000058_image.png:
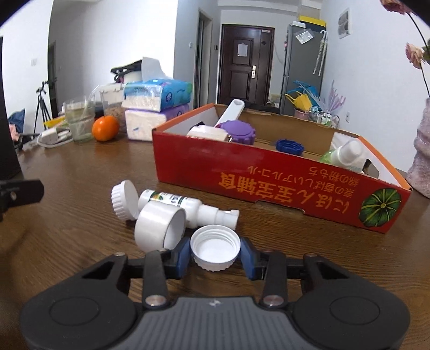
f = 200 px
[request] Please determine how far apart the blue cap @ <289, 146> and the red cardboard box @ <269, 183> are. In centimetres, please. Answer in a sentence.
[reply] I get 20 centimetres.
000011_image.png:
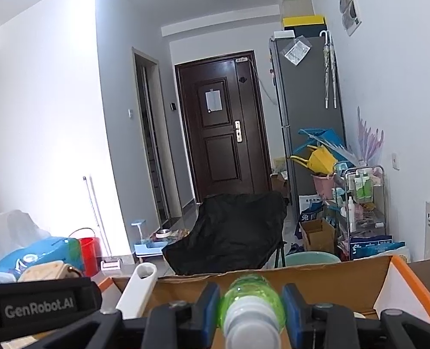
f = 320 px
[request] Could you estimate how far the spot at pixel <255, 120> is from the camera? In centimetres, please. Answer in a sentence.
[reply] That's 449 centimetres.
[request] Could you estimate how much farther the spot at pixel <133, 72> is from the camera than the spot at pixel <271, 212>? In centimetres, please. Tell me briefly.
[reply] Around 176 centimetres, I think.
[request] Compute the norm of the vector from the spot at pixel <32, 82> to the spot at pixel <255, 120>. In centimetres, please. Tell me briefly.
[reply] Looks like 297 centimetres.
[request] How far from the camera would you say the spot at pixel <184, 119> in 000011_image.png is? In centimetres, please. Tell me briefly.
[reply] About 467 centimetres from the camera.
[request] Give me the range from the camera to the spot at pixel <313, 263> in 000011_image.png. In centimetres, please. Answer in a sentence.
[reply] It's roughly 175 centimetres from the lens.
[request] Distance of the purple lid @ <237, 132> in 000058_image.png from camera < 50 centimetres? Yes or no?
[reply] Yes.
